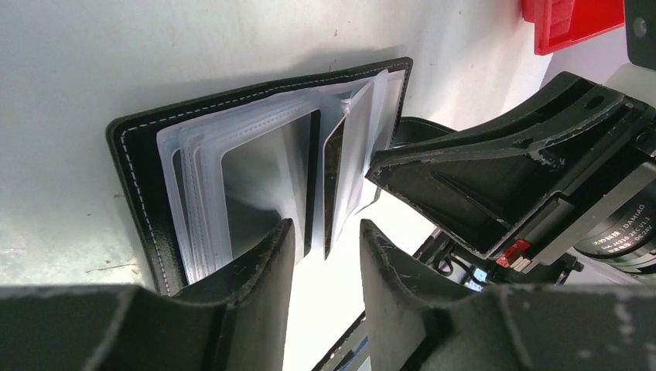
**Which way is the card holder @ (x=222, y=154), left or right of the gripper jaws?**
left

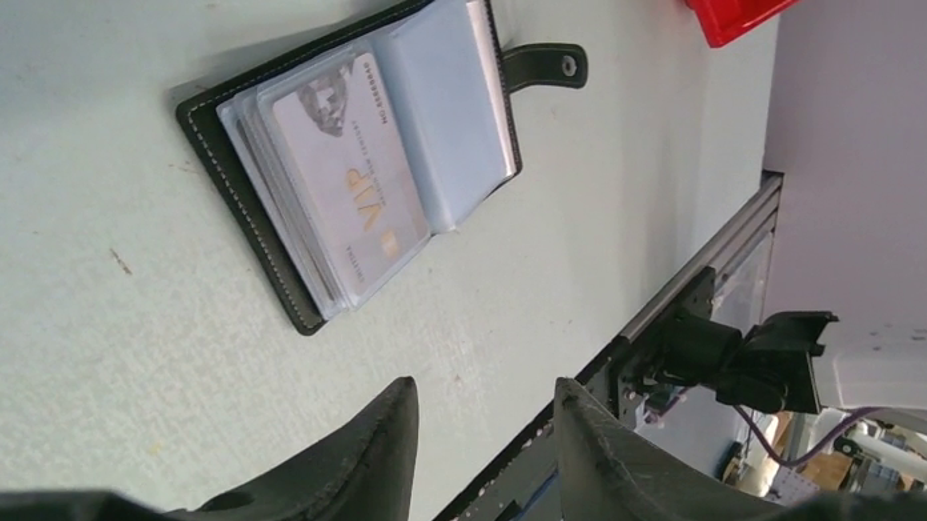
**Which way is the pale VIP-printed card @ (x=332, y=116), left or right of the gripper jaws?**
left

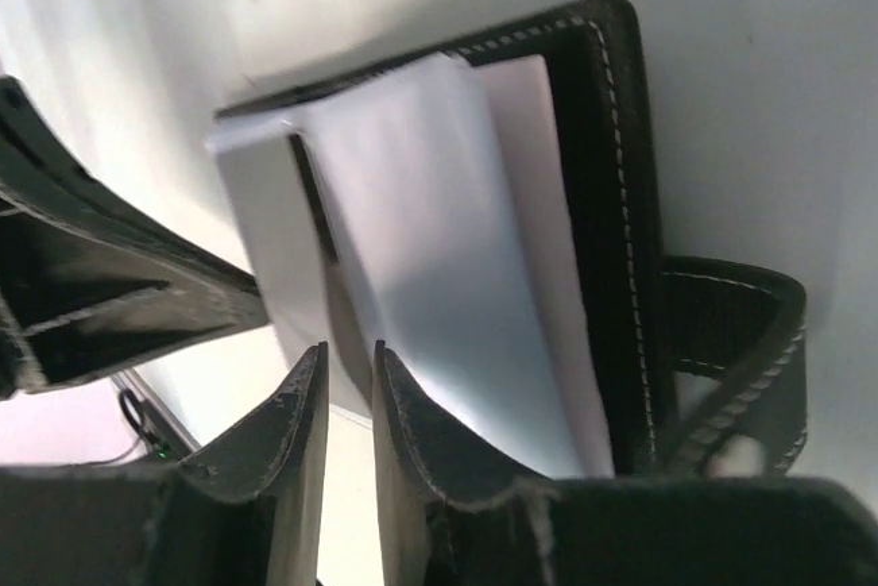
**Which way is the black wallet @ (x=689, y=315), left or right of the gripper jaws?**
right

